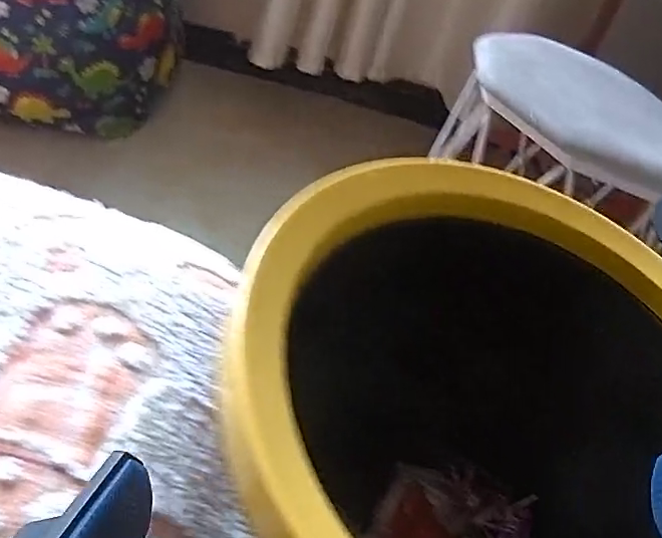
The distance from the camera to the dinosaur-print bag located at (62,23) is 90.8 cm.
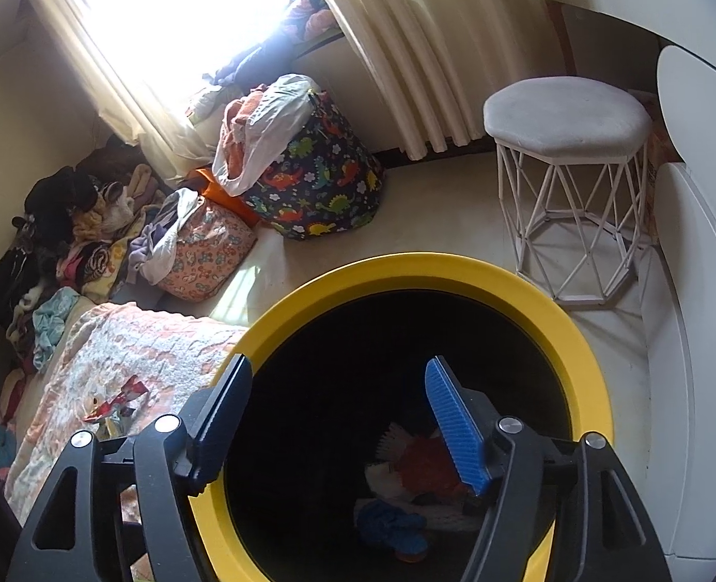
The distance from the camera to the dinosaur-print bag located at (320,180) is 102.6 cm.
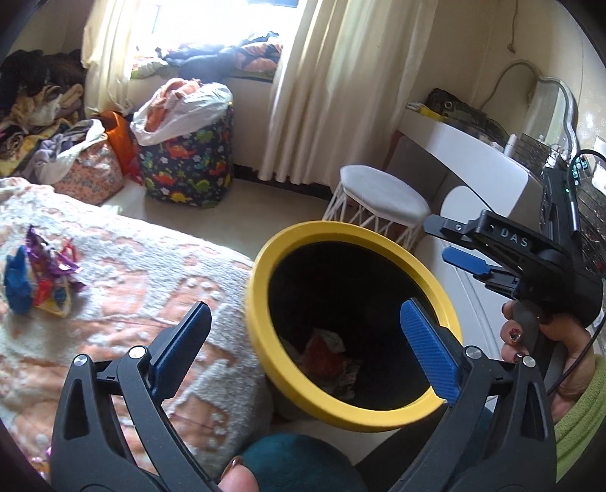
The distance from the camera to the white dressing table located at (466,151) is 55.5 cm.
